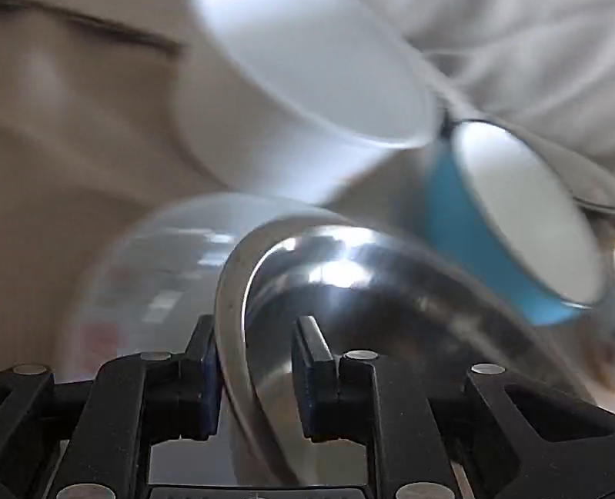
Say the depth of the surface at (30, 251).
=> The camera depth at the surface at (30, 251) is 8.9 inches.
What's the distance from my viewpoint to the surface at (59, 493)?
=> From the viewpoint of this photo, the surface at (59, 493) is 2.4 inches away.
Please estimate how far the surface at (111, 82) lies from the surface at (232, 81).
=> Between the surface at (111, 82) and the surface at (232, 81), the distance is 3.7 inches.
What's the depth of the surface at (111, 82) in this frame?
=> Measured from the camera, the surface at (111, 82) is 11.8 inches away.
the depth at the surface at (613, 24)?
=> The surface at (613, 24) lies at roughly 19.9 inches from the camera.
